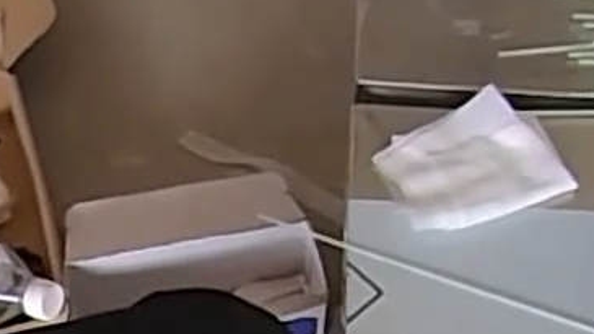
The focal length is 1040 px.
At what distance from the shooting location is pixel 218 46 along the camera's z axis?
46.35 inches

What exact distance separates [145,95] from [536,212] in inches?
27.60

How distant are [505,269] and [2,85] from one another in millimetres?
684

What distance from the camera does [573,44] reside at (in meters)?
0.525

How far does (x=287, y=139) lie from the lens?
3.504 feet

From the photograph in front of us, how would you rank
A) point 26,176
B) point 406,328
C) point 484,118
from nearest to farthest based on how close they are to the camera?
point 406,328 → point 484,118 → point 26,176

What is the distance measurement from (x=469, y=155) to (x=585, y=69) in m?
0.084

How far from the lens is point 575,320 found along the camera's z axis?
437mm

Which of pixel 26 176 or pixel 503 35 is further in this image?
pixel 26 176

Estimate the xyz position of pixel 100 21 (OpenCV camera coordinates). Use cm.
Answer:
(-21.9, -16.0, 116.9)

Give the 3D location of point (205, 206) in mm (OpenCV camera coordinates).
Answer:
(-83, 36, 943)

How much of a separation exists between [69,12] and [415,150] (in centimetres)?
74.6

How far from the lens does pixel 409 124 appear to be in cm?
49.0

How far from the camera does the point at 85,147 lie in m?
1.027

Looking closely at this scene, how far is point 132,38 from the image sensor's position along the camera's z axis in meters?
1.171

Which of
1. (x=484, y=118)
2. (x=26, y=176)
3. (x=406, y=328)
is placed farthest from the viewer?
(x=26, y=176)

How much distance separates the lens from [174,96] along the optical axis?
1.114 metres

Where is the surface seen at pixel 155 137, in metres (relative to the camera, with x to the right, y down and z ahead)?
(-0.144, -0.029, 1.060)

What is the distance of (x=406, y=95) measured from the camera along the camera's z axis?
0.506 meters

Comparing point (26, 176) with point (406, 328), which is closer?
point (406, 328)

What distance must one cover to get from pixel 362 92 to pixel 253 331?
0.144m

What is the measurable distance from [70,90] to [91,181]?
112mm

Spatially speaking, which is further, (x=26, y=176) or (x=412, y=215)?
(x=26, y=176)
